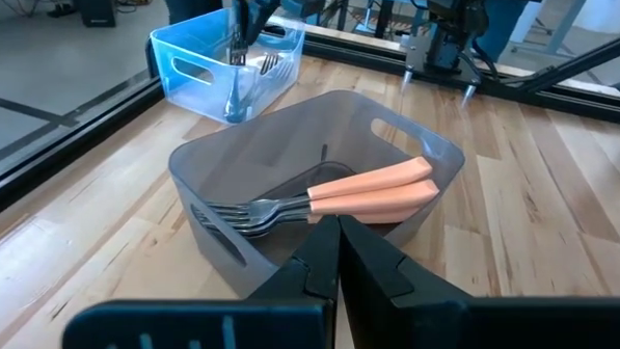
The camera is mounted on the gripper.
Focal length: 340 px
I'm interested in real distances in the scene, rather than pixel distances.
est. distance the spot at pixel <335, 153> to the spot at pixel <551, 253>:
22.5 centimeters.
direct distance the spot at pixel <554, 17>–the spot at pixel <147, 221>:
472.9 centimeters.
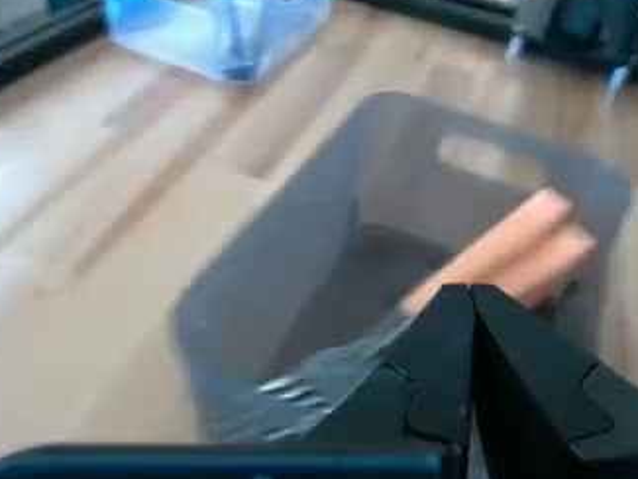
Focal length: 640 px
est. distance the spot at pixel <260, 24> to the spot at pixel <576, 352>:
42.3 centimeters.
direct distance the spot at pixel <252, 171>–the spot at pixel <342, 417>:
34.2 centimeters.
